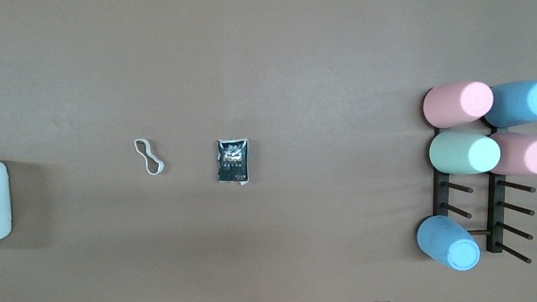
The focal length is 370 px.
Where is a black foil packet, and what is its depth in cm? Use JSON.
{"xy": [233, 162], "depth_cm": 64.7}
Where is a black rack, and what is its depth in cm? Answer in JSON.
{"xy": [496, 213], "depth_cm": 68.1}
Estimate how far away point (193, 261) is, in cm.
68.7
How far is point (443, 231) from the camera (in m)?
0.61
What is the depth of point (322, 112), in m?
0.66
